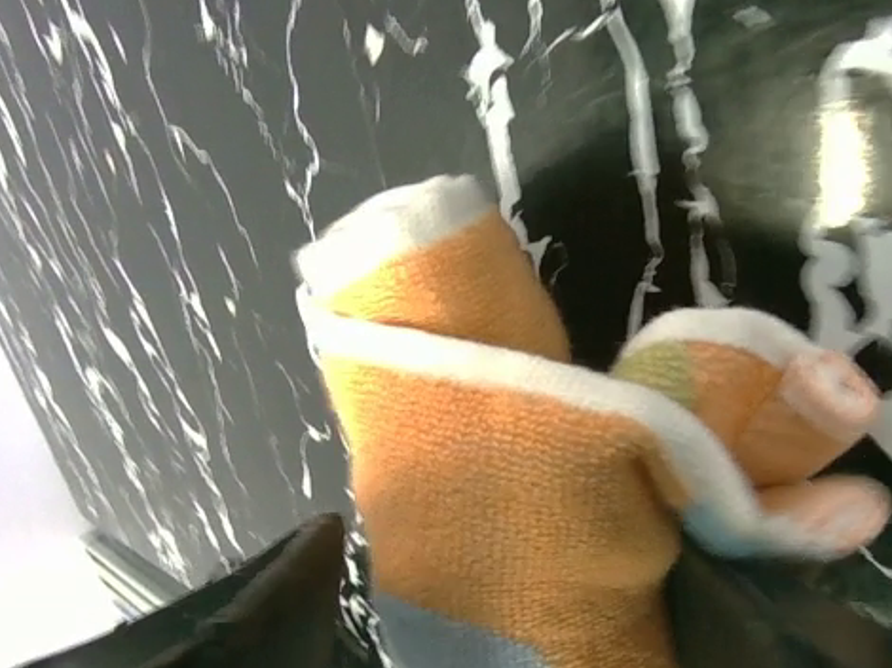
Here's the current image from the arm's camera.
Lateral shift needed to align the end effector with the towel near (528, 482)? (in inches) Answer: 0.2 in to the right
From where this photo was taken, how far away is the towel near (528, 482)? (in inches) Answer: 4.1 in
